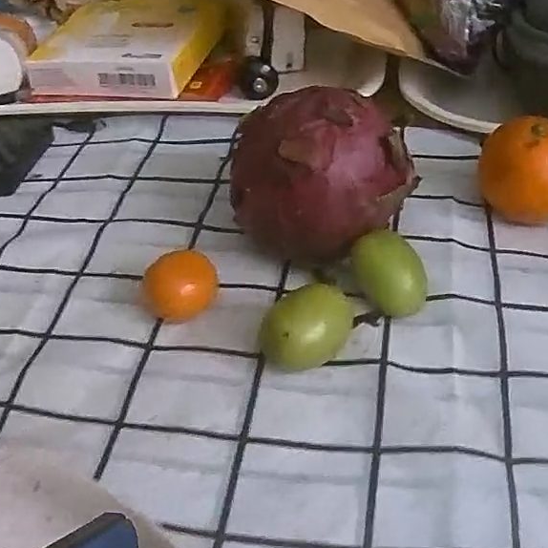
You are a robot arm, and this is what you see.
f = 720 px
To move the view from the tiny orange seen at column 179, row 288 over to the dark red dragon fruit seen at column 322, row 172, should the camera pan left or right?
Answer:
right
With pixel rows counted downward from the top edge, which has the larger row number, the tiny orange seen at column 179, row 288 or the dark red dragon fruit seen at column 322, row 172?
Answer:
the tiny orange
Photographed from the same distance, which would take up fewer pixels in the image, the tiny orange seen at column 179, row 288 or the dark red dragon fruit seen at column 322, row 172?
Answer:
the tiny orange
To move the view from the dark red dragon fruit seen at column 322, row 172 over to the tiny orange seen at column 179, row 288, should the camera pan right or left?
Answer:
left
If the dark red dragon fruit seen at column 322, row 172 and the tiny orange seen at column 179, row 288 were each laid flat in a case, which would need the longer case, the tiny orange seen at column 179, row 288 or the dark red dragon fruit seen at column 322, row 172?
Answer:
the dark red dragon fruit
